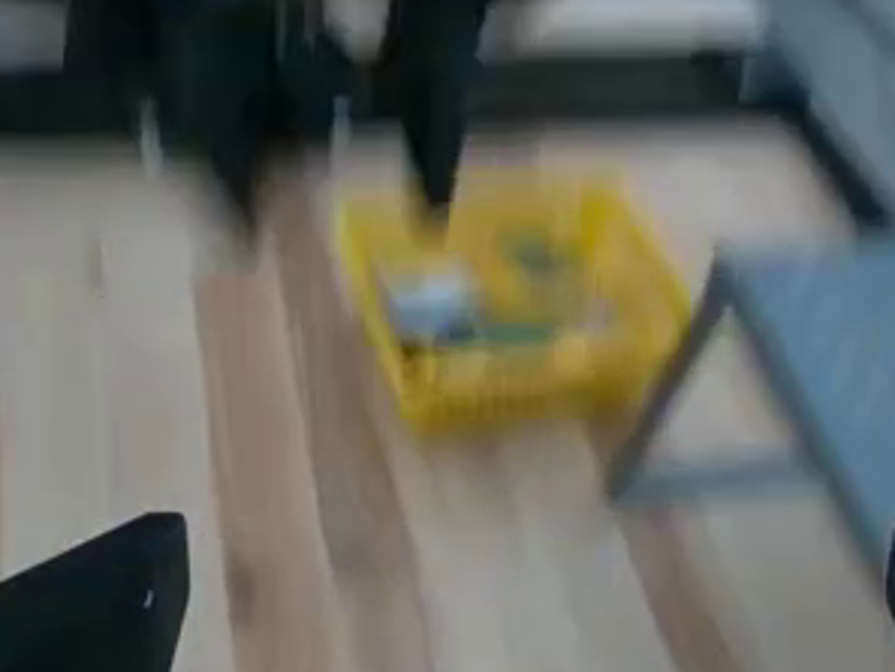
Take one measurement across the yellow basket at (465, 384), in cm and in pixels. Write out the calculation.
Actual size ≈ 12.3 cm
Edge pixels: (500, 179), (532, 415)
Size in the image = √((532 − 500)² + (415 − 179)²) = 238 px
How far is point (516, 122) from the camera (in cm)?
61.7
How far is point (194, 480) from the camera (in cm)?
42.5
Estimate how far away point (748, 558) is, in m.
0.44
